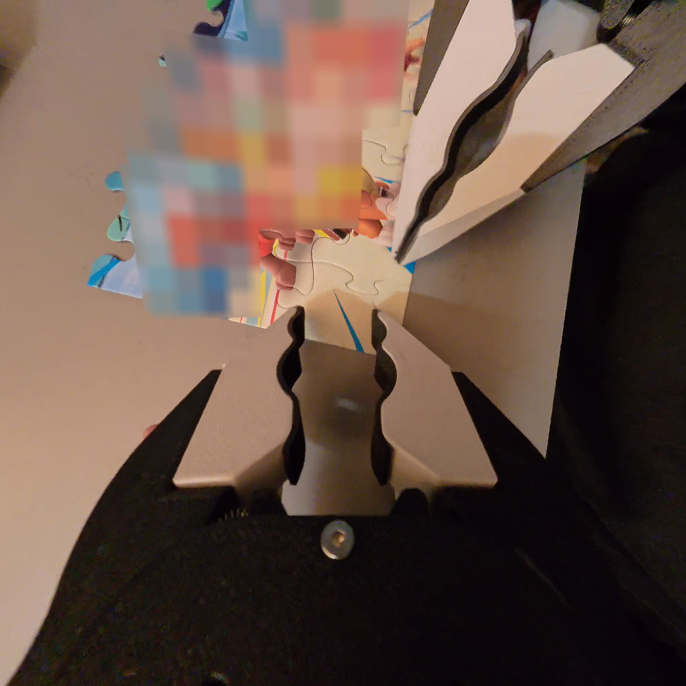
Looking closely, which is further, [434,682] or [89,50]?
[89,50]

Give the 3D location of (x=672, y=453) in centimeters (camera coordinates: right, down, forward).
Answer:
(14.5, 4.9, 12.7)

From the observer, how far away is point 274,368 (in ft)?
0.312

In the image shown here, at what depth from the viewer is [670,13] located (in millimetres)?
84

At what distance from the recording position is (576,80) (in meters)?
0.098

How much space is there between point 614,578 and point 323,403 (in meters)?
0.179

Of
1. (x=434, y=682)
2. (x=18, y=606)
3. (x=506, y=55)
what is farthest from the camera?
(x=18, y=606)

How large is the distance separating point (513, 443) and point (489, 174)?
0.108m

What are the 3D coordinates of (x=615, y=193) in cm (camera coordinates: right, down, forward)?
(16.3, -9.0, 17.2)

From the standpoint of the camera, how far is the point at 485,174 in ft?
0.395

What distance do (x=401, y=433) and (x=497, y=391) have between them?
0.360ft

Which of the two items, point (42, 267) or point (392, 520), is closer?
point (392, 520)

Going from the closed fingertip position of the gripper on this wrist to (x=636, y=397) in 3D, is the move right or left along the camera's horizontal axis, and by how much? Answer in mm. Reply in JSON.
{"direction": "right", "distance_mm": 142}

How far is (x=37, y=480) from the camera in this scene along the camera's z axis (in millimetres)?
142

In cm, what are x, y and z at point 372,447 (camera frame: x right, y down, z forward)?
(0.9, 3.0, 8.4)

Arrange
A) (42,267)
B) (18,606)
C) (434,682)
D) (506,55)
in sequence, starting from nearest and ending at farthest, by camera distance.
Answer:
(434,682) → (506,55) → (18,606) → (42,267)

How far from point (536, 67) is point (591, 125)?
0.029 metres

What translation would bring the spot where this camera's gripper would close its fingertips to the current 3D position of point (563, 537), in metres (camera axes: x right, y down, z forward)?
(0.042, 0.051, -0.098)

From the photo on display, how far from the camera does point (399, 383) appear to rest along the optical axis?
9.0cm

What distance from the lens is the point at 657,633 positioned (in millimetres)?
145

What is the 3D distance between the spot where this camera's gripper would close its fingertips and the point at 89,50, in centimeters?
24.4

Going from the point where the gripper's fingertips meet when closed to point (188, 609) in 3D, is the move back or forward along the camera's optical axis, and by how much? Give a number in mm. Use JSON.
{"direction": "back", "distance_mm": 110}

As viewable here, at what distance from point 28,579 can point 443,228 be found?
0.256 m

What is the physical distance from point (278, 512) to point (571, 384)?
17.8 centimetres

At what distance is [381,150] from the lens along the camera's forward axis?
0.182m

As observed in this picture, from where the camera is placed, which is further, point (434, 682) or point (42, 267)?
point (42, 267)

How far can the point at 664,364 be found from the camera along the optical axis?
133mm
